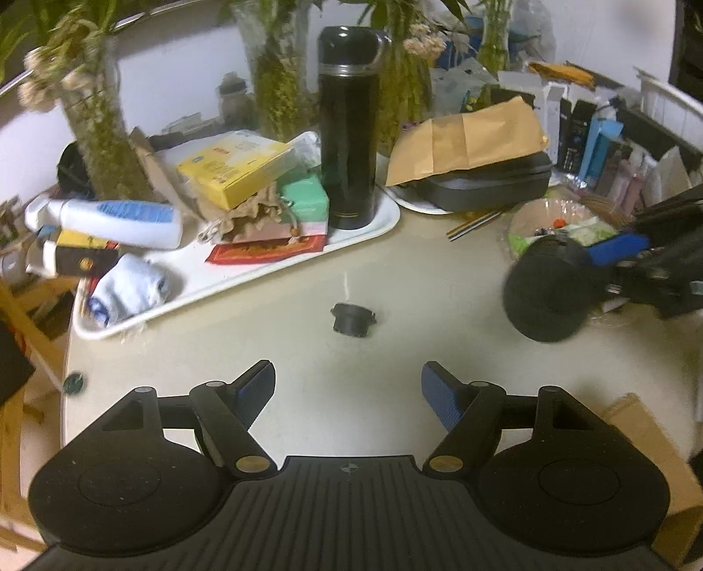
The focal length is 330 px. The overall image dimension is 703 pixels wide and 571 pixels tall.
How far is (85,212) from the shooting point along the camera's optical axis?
0.290 m

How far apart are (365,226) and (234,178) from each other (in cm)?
17.3

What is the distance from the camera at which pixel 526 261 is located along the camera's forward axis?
0.544ft

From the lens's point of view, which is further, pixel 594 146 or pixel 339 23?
pixel 339 23

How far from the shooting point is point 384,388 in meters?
0.259

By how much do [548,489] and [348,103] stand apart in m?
0.336

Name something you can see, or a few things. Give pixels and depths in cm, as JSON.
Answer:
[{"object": "rolled sock", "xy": [127, 287], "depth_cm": 28.4}]

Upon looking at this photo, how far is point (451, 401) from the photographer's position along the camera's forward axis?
103 mm

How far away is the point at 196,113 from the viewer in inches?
28.05

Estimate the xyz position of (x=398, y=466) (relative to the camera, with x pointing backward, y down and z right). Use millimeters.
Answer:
(-60, 36, 10)

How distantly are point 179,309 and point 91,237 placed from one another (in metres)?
0.161

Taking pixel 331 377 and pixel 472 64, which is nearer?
pixel 331 377

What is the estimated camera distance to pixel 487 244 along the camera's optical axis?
38.3 cm

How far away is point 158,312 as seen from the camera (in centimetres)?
29.2

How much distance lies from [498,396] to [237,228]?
28.4cm

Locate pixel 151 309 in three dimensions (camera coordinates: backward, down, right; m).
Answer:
(-0.292, 0.018, -0.204)

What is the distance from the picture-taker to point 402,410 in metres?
0.245

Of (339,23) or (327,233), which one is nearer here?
(327,233)
